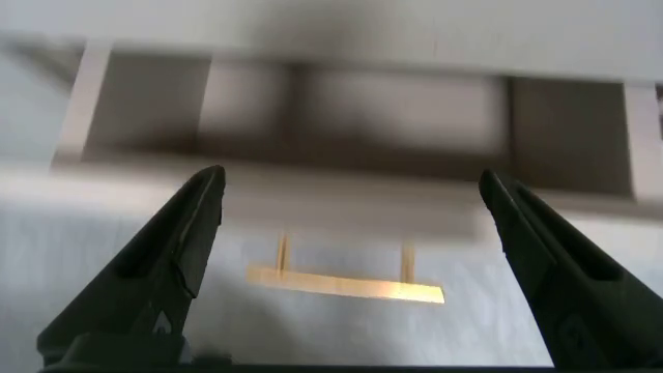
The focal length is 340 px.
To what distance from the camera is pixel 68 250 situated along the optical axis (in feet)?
2.252

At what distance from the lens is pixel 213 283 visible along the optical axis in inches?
25.83

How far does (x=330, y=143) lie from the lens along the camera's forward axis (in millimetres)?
337

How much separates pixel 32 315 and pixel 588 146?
3.064ft

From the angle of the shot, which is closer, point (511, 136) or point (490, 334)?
point (511, 136)

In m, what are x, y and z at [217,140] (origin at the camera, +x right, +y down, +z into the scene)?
(-0.118, -0.047, 0.354)

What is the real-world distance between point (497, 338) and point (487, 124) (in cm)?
46.3

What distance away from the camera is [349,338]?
625 mm

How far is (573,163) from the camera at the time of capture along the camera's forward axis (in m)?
0.241

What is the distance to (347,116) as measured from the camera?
0.338m

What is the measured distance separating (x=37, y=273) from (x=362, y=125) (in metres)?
0.760

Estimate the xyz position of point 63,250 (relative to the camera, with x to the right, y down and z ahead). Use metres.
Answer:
(-0.547, 0.134, 0.687)

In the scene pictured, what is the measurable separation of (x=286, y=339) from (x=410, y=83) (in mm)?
520

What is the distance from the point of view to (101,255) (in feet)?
2.232

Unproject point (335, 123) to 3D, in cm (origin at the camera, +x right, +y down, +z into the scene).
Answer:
(0.6, -6.2, 33.8)

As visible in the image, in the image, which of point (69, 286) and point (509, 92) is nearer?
point (509, 92)

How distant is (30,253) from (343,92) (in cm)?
76.1

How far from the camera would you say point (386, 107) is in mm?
334

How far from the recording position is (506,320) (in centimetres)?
60.8

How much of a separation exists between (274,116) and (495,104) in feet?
0.722
